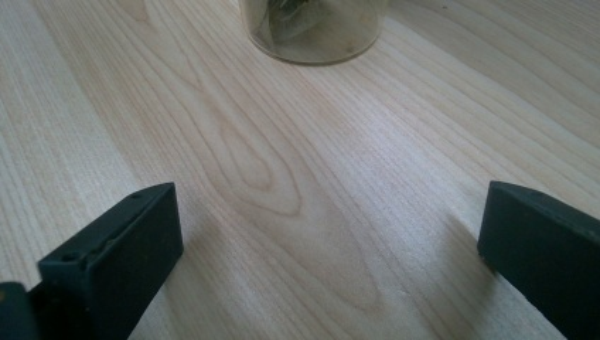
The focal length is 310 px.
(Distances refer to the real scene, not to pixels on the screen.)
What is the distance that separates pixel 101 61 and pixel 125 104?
0.094ft

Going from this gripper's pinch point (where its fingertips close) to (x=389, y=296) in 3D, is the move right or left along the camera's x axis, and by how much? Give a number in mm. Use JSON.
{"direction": "right", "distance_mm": 18}

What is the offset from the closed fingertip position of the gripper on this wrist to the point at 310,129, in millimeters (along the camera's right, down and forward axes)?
(-5, -22, 4)

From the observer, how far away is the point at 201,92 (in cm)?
12.4

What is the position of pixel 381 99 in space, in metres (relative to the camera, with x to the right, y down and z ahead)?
(0.033, -0.028, 0.122)

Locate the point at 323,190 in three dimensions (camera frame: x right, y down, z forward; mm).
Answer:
(8, 7, 105)

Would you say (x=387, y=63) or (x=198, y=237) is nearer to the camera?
(x=198, y=237)

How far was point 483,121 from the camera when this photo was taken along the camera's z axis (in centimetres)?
11.7

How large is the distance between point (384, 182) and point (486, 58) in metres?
0.078

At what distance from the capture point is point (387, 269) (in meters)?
0.093

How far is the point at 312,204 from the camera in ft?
0.337

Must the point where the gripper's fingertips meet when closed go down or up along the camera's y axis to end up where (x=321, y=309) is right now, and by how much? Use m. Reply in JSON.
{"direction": "down", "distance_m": 0.034}

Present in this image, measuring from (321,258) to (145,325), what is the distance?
0.054m

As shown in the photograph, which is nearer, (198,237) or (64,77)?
(198,237)

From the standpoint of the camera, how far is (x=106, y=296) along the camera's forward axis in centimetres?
5.4

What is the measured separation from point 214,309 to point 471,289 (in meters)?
0.076

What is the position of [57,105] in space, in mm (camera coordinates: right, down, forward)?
(-97, -26, 122)

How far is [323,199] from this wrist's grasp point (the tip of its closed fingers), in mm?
10

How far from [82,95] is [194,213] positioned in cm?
7.3

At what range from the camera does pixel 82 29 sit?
0.142m

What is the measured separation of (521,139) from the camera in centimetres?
11.3

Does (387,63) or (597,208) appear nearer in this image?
(597,208)

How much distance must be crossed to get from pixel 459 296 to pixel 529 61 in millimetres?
107

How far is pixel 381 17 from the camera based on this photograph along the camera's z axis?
133 mm

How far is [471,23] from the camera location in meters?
0.142
